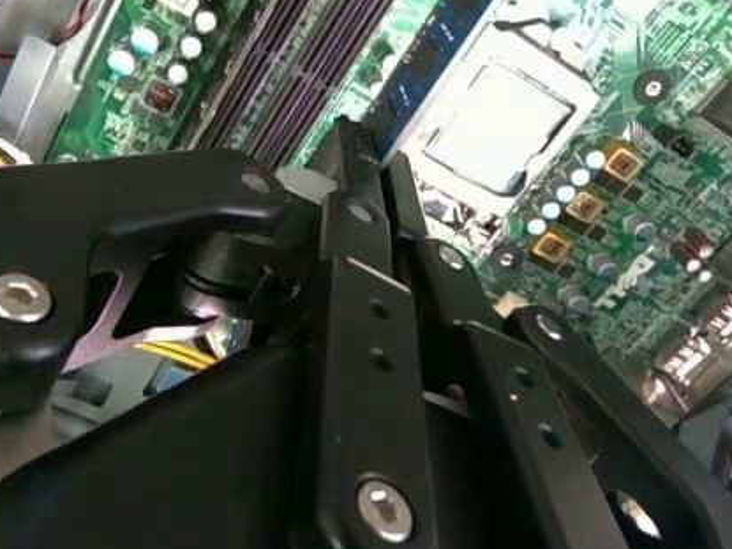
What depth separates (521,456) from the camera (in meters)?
0.08

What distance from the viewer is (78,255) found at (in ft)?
0.26

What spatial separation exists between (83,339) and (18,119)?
0.16 meters

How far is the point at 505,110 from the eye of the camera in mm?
219

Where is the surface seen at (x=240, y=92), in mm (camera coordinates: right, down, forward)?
(-38, -55, 207)

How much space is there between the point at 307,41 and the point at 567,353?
12.6 centimetres

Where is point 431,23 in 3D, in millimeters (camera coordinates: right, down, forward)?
(15, -59, 163)

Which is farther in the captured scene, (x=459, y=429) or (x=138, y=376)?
(x=138, y=376)

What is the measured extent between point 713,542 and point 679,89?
0.575ft

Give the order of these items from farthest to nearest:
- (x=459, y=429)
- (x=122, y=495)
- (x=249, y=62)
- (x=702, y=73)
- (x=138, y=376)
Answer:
(x=138, y=376) → (x=702, y=73) → (x=249, y=62) → (x=459, y=429) → (x=122, y=495)

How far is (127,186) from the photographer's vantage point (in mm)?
94

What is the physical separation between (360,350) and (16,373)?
0.04m

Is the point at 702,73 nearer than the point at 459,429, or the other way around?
the point at 459,429

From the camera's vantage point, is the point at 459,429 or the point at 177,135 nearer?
the point at 459,429

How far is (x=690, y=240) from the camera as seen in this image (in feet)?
0.86

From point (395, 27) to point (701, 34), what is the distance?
0.10 metres

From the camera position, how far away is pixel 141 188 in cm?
9.5

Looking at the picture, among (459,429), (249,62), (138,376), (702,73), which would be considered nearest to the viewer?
(459,429)

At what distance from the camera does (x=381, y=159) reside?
15.4cm

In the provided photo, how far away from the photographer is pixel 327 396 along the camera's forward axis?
75 millimetres

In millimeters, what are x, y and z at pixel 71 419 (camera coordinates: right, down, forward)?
(-124, 61, 290)

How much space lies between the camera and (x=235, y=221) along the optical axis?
0.10 meters

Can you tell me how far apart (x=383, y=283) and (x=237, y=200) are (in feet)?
0.08
